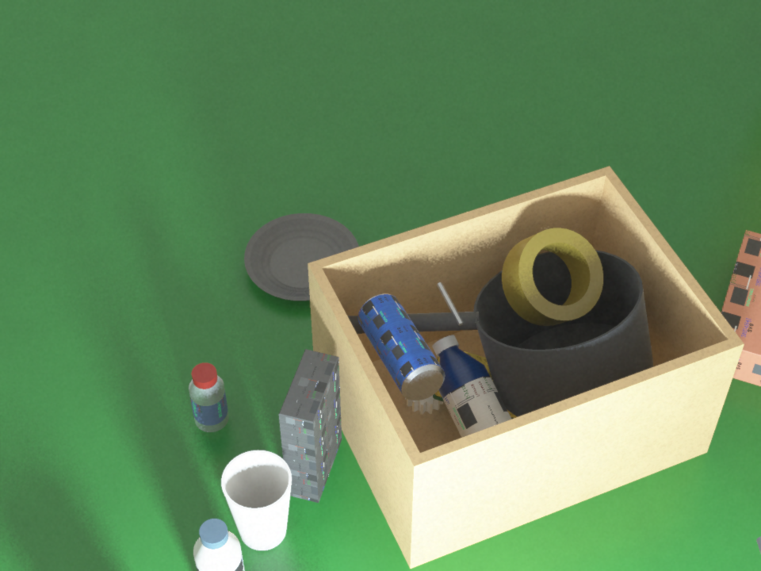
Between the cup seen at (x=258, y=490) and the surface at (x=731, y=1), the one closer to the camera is the cup seen at (x=258, y=490).
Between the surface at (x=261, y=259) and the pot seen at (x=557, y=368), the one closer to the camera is the pot seen at (x=557, y=368).
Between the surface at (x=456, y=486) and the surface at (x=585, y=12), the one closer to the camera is the surface at (x=456, y=486).
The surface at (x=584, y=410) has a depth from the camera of 1.45 metres.
